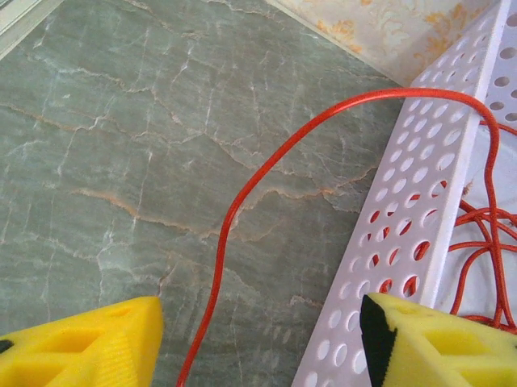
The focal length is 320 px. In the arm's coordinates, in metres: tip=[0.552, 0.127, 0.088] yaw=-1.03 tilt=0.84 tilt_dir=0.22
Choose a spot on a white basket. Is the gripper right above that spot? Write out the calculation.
White basket: at (433, 148)
Spot straight below the gripper: (213, 308)
Offset right in the picture ≈ 0.086 m
Offset up in the picture ≈ 0.068 m
Picture right, in the arm's axes = (cos(yaw), sin(yaw)) = (cos(-1.03), sin(-1.03)) = (0.515, -0.857)
Picture up, in the arm's axes = (-sin(yaw), cos(yaw)) = (0.857, 0.515)
Move = offset right × picture right + offset up × picture up = 0.086 × (0.515, -0.857) + 0.068 × (0.857, 0.515) = (0.103, -0.039) m
Target = tip + move = (0.552, 0.127) + (0.103, -0.039) = (0.655, 0.088) m
Length of the move = √(0.103² + (-0.039)²) = 0.110 m
Lined up (within 0.02 m)? 0.110 ≥ 0.02, so no
